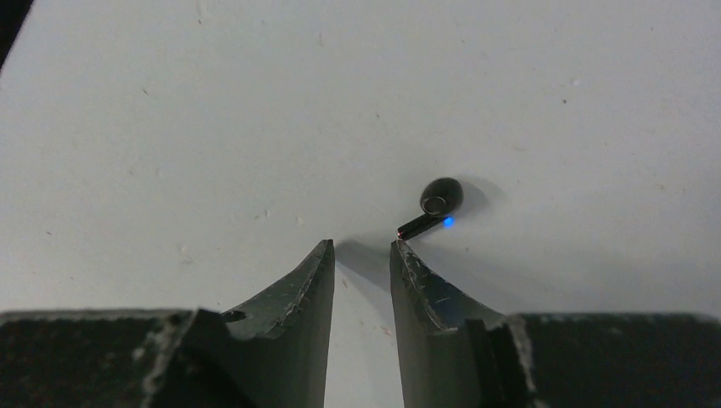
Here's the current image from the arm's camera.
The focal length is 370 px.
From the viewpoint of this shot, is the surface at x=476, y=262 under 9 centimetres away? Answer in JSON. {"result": false}
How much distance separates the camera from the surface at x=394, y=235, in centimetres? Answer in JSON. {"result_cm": 15.1}
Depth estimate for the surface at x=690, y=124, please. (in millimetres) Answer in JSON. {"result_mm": 132}
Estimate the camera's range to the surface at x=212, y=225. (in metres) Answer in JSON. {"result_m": 0.154}
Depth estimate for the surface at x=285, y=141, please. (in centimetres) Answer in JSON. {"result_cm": 14.3}
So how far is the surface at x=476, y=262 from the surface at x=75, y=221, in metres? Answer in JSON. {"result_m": 0.174}
